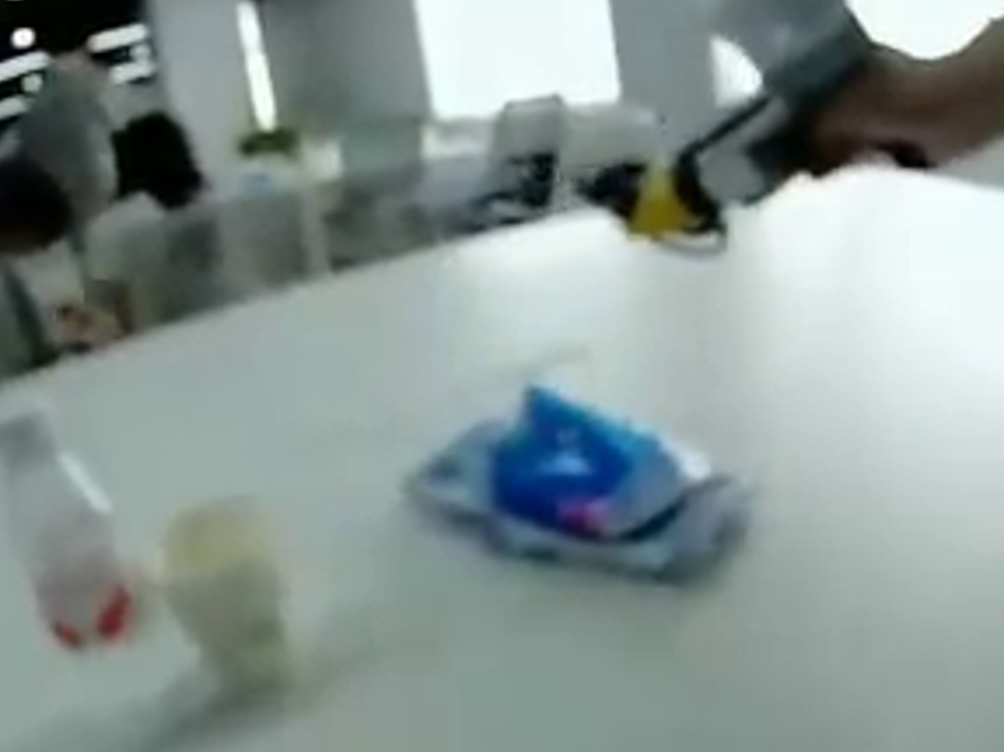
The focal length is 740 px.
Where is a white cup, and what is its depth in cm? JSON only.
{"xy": [225, 582], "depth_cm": 32.5}
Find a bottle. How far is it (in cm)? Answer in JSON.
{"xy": [61, 519], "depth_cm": 29.4}
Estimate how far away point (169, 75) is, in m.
4.744
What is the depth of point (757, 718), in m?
0.293
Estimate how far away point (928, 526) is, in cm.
37.8
